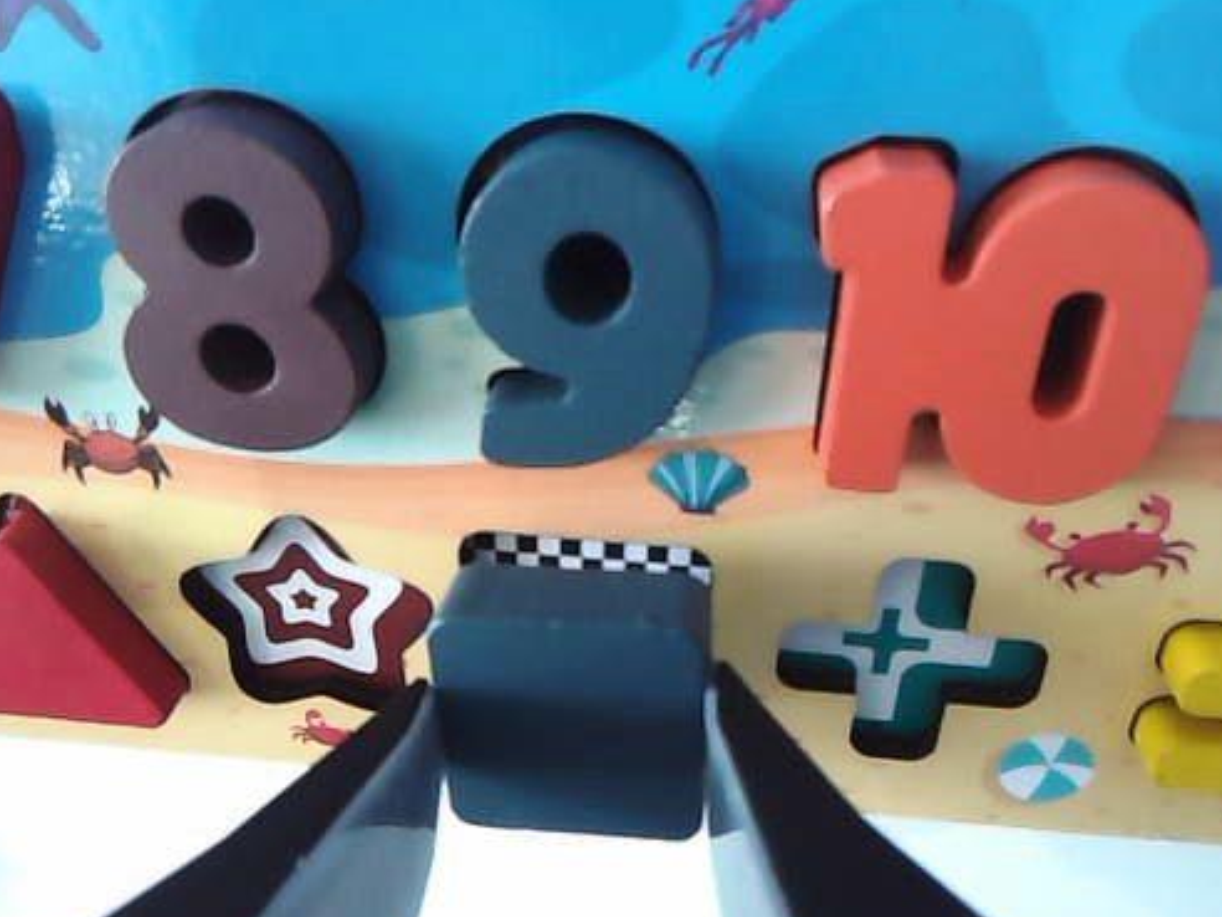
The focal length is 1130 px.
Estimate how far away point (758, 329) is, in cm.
12.9
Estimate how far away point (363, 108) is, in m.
0.120
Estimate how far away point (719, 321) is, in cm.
12.9
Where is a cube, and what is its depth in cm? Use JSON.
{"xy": [570, 704], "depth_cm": 13.1}
